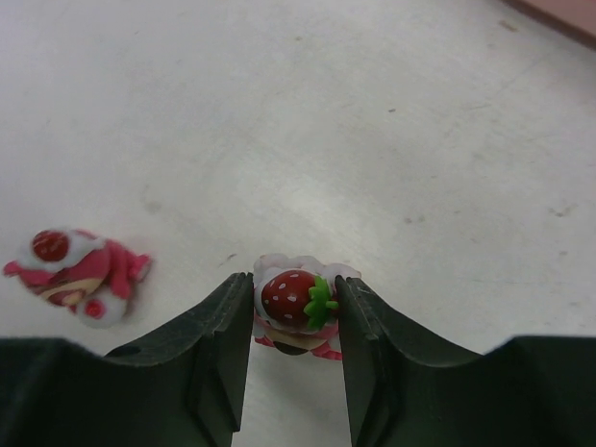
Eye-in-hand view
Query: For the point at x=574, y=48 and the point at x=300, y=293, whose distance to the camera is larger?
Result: The point at x=574, y=48, by depth.
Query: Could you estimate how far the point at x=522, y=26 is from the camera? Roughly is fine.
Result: 9 inches or so.
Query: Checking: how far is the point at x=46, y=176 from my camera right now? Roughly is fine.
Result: Approximately 8 inches.
